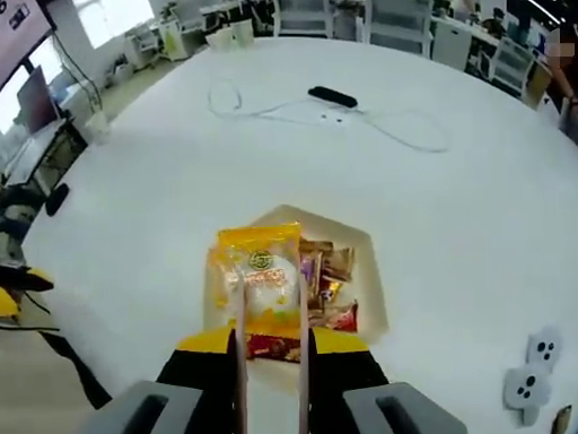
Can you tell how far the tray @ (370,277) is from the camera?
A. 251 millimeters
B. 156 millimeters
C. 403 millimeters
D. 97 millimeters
A.

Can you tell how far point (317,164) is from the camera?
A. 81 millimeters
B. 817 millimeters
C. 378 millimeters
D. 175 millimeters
C.

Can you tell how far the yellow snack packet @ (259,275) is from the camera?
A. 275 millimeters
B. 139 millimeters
B.

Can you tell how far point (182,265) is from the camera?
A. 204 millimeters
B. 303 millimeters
B.

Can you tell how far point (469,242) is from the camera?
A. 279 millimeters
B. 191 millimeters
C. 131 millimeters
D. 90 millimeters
A.

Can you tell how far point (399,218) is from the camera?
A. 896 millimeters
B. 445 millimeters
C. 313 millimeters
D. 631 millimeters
C.

